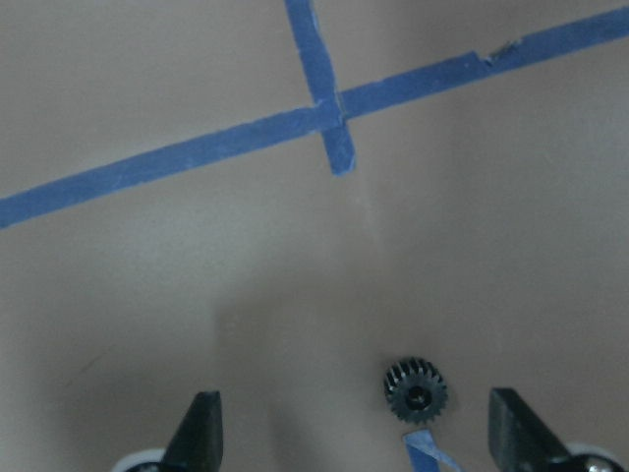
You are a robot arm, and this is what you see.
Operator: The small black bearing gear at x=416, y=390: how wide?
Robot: 0.021 m
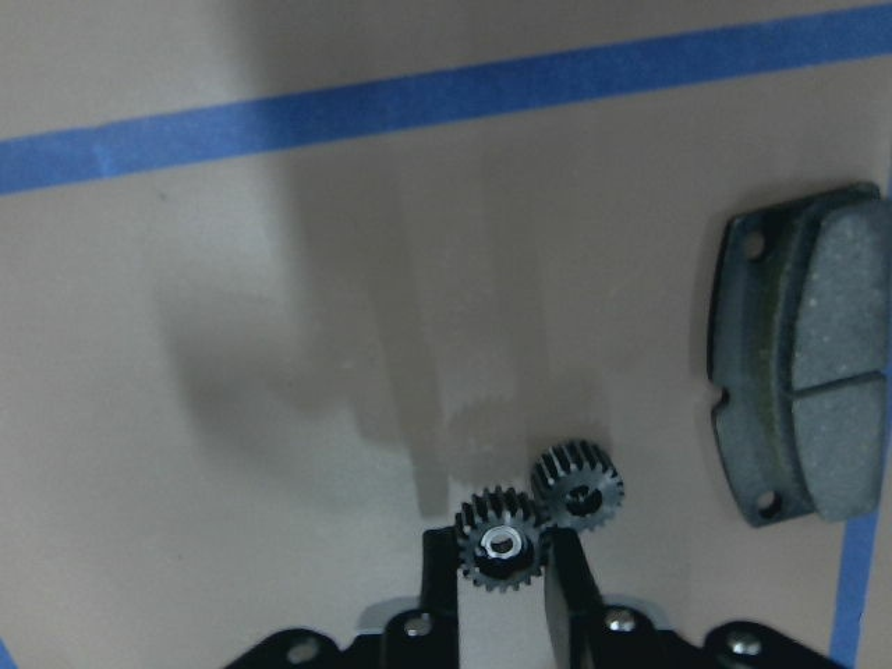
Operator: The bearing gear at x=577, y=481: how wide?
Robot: 0.019 m
